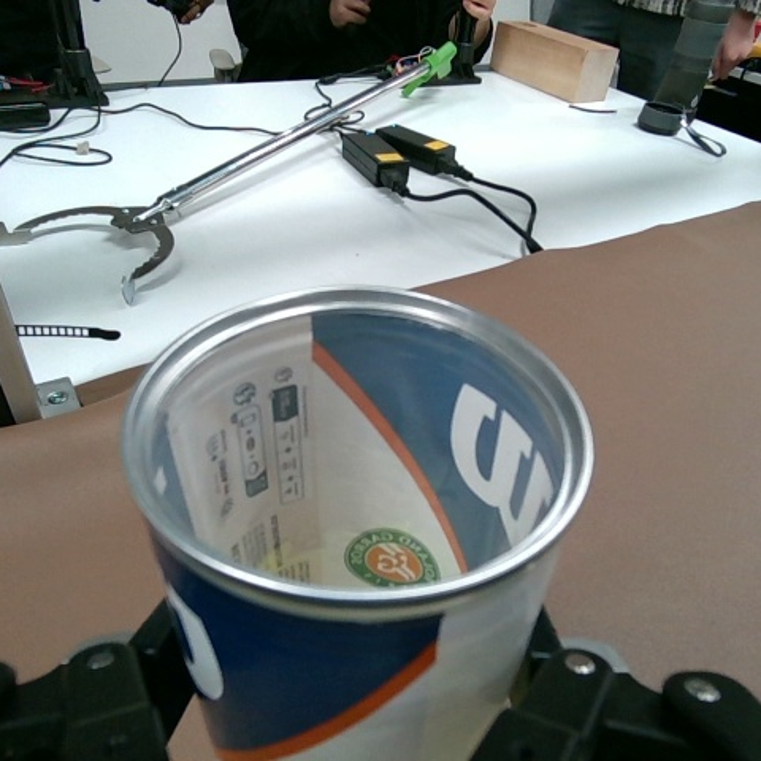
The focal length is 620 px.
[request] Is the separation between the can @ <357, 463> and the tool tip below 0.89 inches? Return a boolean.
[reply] false
